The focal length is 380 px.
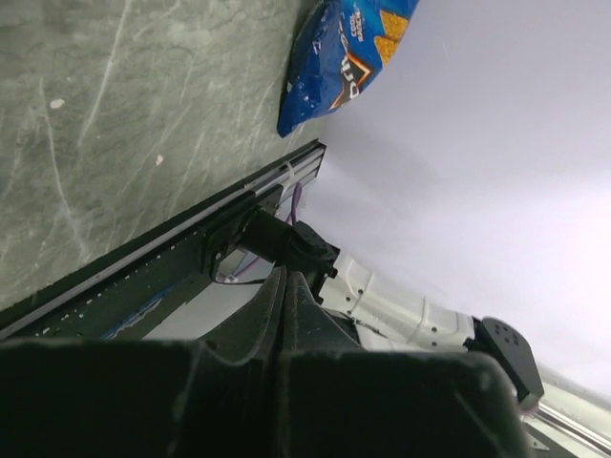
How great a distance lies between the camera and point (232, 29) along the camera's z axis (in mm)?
316

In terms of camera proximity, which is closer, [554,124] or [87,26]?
[87,26]

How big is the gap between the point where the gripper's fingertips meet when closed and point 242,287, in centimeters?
56.6

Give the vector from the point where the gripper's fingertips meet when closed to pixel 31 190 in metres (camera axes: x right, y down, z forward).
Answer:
(-0.157, -0.042, 0.071)

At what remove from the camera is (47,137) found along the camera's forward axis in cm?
21.3

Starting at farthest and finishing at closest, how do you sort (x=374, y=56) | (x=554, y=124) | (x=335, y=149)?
(x=335, y=149), (x=554, y=124), (x=374, y=56)

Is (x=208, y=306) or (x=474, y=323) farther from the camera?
(x=208, y=306)

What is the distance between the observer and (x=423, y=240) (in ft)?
2.46

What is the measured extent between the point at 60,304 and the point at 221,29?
0.26 meters

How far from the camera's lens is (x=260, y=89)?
411 mm

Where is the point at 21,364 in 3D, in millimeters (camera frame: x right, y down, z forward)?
(-25, 12, 32)

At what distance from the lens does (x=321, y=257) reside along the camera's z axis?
47.9cm

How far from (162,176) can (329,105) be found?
9.95 inches

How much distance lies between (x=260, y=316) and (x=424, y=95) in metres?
0.64

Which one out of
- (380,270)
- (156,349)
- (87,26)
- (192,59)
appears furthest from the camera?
(380,270)

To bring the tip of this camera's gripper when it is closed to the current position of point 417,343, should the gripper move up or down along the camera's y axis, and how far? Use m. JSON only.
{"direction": "down", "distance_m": 0.123}

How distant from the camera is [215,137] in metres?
0.38

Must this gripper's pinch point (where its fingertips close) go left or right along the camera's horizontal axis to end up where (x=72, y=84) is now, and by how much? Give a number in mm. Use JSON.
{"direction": "left", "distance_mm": 127}

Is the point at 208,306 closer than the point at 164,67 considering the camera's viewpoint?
No

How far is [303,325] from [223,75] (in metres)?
0.31

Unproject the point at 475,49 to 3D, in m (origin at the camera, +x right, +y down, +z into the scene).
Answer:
(0.269, -0.285, 0.579)

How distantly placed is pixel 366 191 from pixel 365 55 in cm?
29.5

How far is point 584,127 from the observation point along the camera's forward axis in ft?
1.85

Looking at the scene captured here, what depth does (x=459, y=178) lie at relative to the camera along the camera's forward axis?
0.67 meters

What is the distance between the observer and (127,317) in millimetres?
383

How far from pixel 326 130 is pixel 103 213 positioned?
1.737ft

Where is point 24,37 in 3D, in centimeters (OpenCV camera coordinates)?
(-13.5, -9.3, 17.9)
